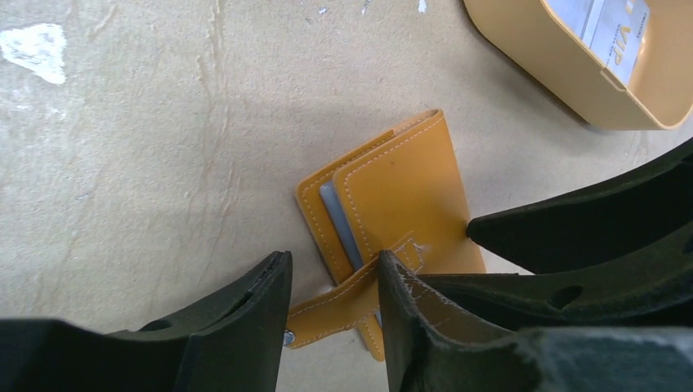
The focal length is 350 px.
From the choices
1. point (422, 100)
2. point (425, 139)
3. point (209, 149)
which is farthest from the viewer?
point (422, 100)

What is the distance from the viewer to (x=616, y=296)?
72 millimetres

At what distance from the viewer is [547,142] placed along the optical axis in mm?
228

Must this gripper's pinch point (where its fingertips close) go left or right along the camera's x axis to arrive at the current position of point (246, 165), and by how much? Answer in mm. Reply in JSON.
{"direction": "left", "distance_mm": 34}

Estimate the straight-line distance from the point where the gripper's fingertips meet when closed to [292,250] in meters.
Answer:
0.019

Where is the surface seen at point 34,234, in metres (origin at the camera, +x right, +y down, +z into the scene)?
(-0.102, 0.011, 0.111)

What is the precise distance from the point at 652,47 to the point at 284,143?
27.6 cm

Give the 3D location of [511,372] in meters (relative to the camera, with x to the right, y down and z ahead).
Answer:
(0.016, 0.018, 0.035)

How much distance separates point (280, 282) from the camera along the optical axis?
0.390ft

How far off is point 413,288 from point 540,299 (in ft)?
0.110

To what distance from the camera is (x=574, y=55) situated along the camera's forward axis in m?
0.169

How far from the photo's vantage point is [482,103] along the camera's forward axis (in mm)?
196

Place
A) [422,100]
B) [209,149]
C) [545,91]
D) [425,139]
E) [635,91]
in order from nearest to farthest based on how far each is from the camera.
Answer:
1. [209,149]
2. [425,139]
3. [422,100]
4. [545,91]
5. [635,91]

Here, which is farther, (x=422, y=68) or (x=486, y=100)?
(x=486, y=100)

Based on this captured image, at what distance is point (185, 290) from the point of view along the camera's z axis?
0.445ft

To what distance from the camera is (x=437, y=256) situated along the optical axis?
0.554 ft

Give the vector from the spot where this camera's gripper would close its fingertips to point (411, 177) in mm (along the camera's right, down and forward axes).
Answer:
(34, -34, 5)

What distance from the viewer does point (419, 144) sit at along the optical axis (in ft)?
0.506

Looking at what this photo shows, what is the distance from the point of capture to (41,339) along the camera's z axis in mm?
32

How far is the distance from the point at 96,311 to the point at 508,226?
17.1 cm

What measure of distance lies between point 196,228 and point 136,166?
0.099 ft

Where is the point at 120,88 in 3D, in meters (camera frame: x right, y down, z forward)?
(-0.078, -0.037, 0.117)

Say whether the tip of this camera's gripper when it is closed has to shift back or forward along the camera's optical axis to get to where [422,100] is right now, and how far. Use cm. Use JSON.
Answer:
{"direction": "forward", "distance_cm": 2.8}

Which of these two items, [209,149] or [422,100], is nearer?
[209,149]

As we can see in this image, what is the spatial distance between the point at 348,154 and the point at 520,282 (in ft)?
0.283

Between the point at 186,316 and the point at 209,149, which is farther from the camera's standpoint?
the point at 209,149

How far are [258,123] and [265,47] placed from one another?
29 mm
